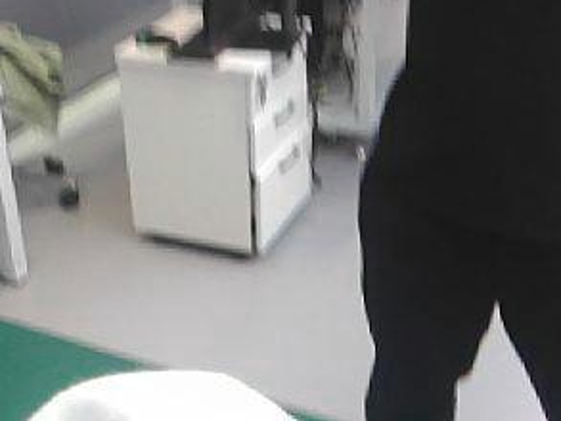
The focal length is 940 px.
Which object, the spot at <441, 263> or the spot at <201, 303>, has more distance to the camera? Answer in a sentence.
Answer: Looking at the spot at <441, 263> and the spot at <201, 303>, the one further back is the spot at <201, 303>.
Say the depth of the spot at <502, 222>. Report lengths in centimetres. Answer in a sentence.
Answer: Measured from the camera, the spot at <502, 222> is 115 centimetres away.
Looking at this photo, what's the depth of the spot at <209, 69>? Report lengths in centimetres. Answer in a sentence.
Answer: The depth of the spot at <209, 69> is 247 centimetres.
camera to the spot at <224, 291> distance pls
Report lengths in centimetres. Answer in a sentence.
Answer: The spot at <224, 291> sits 259 centimetres from the camera.
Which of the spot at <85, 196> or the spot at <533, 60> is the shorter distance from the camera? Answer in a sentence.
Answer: Of the spot at <85, 196> and the spot at <533, 60>, nearest the camera position is the spot at <533, 60>.
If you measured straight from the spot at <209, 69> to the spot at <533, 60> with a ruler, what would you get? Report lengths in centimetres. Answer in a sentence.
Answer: The distance of the spot at <209, 69> from the spot at <533, 60> is about 152 centimetres.
